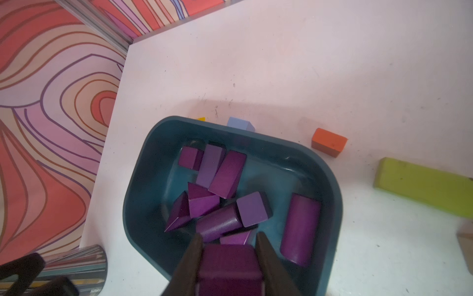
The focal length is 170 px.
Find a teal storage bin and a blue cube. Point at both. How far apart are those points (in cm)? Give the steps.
Teal storage bin: pixel (284, 169), depth: about 21.1 cm
Blue cube: pixel (235, 122), depth: about 22.7 cm
Gap in the image plane: about 8.5 cm
Depth gap = 22.7 - 21.1 = 1.6 cm
Straight-line distance = sqrt(gap in the image plane^2 + depth gap^2) = sqrt(8.5^2 + 1.6^2) = 8.6 cm
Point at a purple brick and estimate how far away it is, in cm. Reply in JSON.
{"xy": [296, 248], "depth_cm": 16.6}
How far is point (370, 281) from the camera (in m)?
0.159
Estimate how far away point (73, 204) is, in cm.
40.5
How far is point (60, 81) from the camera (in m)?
0.380
